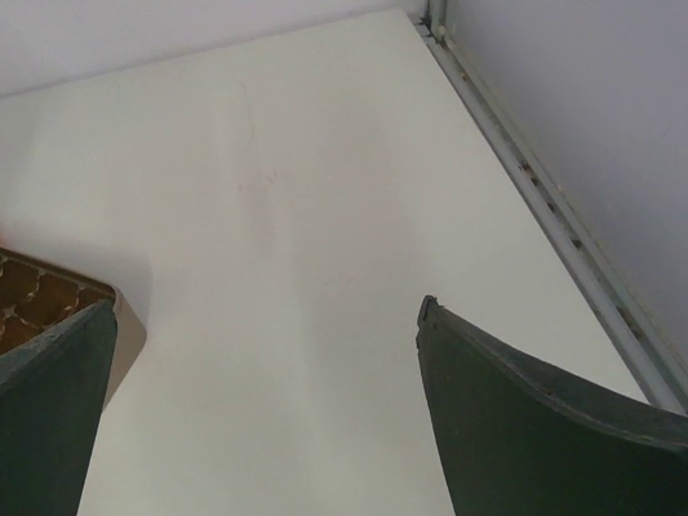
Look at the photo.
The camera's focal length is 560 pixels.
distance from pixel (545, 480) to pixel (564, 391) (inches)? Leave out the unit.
0.6
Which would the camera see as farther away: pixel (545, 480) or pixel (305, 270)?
pixel (305, 270)
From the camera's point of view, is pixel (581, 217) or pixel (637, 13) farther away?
pixel (581, 217)
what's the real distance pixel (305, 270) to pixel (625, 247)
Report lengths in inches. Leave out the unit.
10.7
